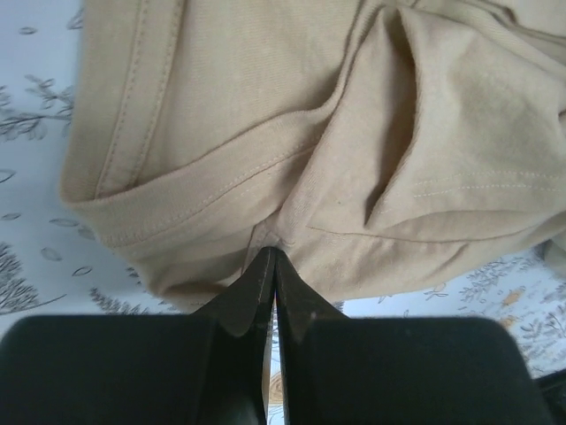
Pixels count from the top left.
Query: How far is the spot at pixel [522, 69] away from the tan cloth at pixel [265, 116]?
A: 0.181 m B: 0.050 m C: 0.095 m
Result: C
Query: How far away does the tan cloth at pixel [265, 116] sit from the point where this was shot?
A: 0.027 m B: 0.255 m C: 0.057 m D: 0.120 m
Result: D
Query: Let me know the depth of the spot at pixel [124, 68].
A: 0.162 m B: 0.441 m C: 0.098 m D: 0.268 m
Result: C
Query: camera to the spot at pixel [522, 69] distance pls
A: 0.065 m B: 0.124 m C: 0.034 m D: 0.238 m
Result: B
Query: Checking: how far is the spot at pixel [333, 36] from my camera right now?
A: 0.070 m B: 0.114 m C: 0.185 m
Result: B
Query: Does the camera see the spot at pixel [446, 255] at a greater distance than the spot at pixel [280, 309]?
A: No B: Yes
Result: B
Query: Estimate how far from the lens the spot at pixel [24, 41] is.
A: 0.046 m B: 0.173 m C: 0.089 m D: 0.333 m
Result: C
